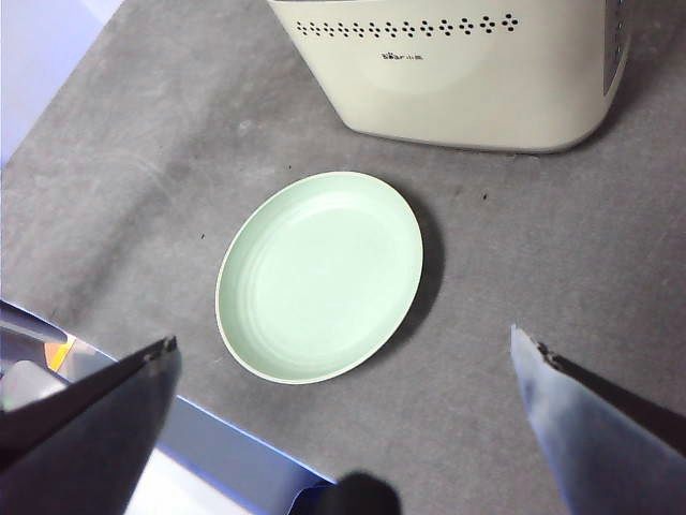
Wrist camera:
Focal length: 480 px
Q: What forward advance puts the fingertips level with the plate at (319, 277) (centimeters)? Roughly is fine.
A: 28
Q: For alignment with the plate, is a left correction of the hand required?
A: yes
